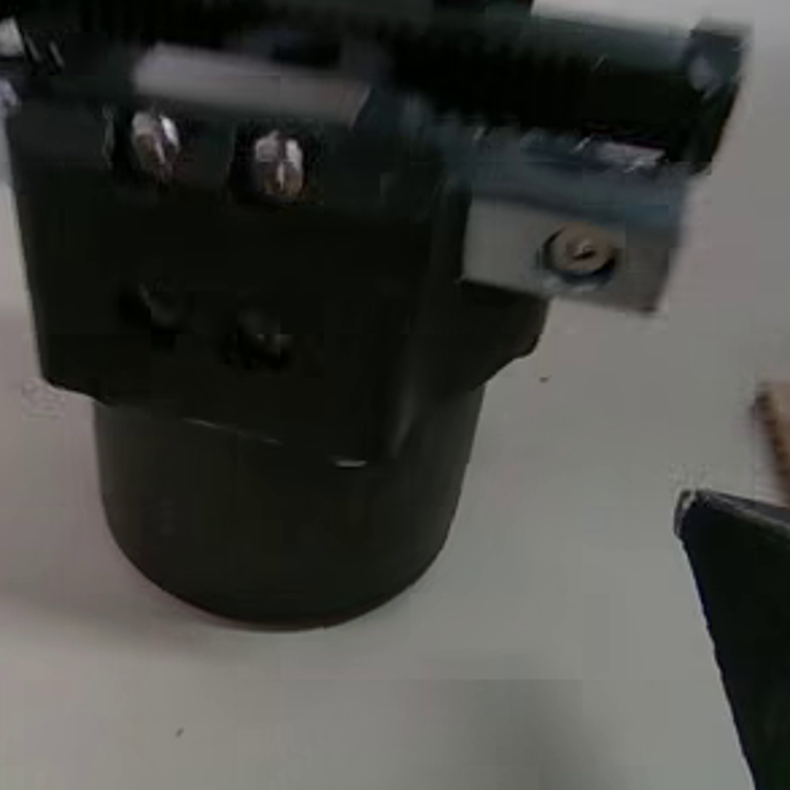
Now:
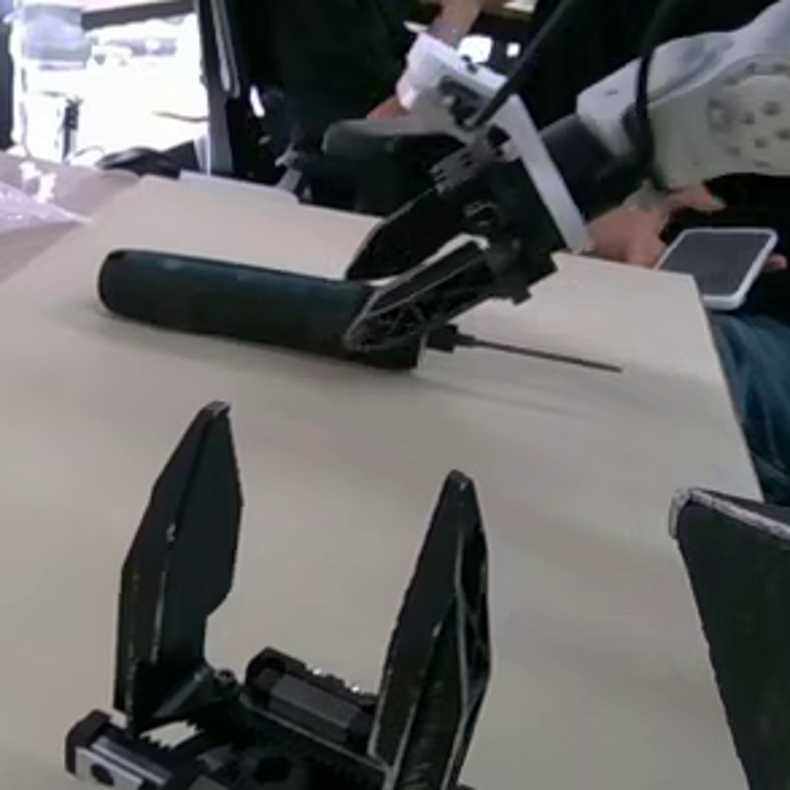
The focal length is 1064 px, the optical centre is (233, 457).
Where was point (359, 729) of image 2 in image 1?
out of view
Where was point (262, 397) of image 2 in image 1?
out of view
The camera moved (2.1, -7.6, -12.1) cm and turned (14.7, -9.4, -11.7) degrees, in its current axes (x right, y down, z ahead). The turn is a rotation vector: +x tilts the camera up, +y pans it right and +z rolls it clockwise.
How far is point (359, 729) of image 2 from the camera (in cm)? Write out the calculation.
In image 1: out of view, so can't triangulate
Estimated depth ≈ 23.2 cm
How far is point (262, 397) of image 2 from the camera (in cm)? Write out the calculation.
In image 1: out of view, so can't triangulate
Estimated depth ≈ 50.2 cm
